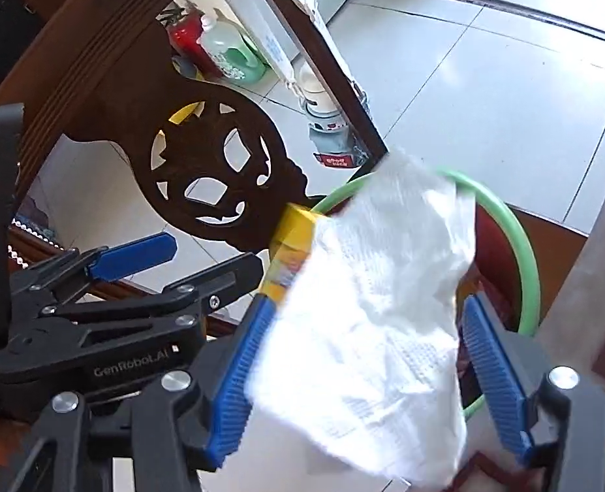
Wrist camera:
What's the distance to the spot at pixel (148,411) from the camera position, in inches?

Looks like 2.9 in.

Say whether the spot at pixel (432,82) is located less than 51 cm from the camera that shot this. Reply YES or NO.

NO

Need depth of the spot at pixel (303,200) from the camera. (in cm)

I'd say 53.5 cm.

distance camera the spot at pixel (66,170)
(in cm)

I'd estimate 215.2 cm.

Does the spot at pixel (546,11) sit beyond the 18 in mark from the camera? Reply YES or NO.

YES

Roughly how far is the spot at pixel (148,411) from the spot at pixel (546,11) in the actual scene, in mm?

Just about 1576 mm.

